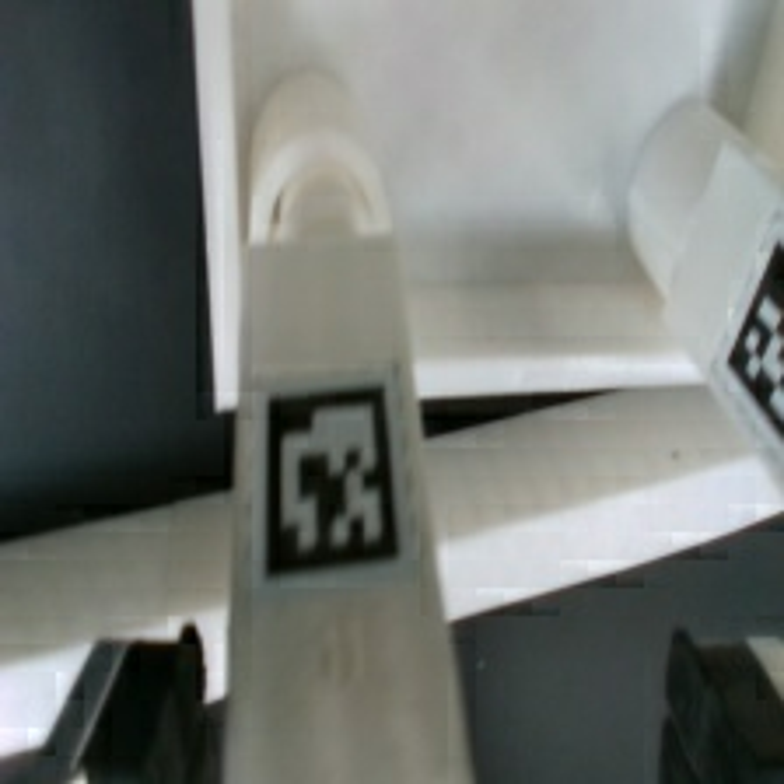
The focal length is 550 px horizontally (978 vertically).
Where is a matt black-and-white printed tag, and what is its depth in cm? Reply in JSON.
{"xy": [330, 477], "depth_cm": 8.8}
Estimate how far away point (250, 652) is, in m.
0.076
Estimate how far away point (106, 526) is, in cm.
17.0
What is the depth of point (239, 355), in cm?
9.9
